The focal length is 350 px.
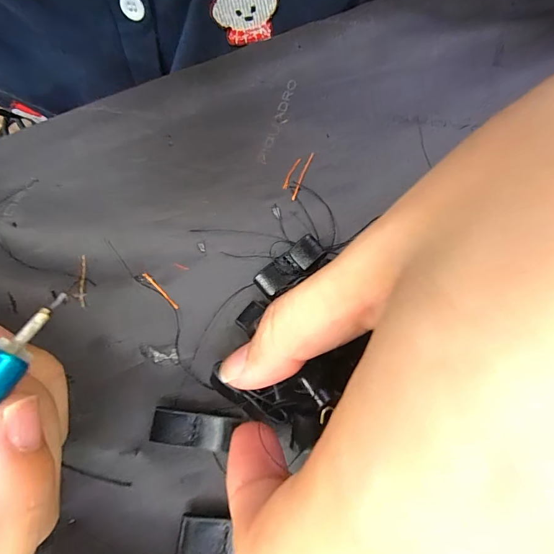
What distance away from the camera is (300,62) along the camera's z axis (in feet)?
0.55

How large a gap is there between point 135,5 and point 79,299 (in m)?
0.16

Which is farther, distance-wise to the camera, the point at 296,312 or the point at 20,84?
the point at 20,84

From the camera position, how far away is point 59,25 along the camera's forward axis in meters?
0.19

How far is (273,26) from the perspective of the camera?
0.609 feet

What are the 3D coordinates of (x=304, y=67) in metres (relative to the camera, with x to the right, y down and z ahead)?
(0.014, -0.103, 0.168)

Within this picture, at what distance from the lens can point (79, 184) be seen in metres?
0.15

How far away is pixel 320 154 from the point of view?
0.498ft

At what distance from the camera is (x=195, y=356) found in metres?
0.12

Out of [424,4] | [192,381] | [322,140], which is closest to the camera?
[192,381]

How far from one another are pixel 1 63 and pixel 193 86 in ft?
0.37

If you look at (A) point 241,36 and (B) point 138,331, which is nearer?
(B) point 138,331

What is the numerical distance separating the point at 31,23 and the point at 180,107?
101 mm

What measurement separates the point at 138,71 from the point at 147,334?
0.17 meters

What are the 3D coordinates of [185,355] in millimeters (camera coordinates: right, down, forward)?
(-32, 27, 124)

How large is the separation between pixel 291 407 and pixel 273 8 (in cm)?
19.2

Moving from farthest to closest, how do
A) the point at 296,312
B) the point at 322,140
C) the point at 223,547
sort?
1. the point at 322,140
2. the point at 223,547
3. the point at 296,312

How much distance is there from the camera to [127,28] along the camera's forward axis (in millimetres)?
195

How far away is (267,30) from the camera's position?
0.610 feet

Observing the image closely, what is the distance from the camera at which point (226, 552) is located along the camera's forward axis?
0.331ft

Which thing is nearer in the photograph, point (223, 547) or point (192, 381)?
point (223, 547)

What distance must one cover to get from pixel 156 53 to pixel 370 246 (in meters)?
0.20

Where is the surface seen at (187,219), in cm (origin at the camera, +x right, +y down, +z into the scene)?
(-3.6, -2.3, 14.4)
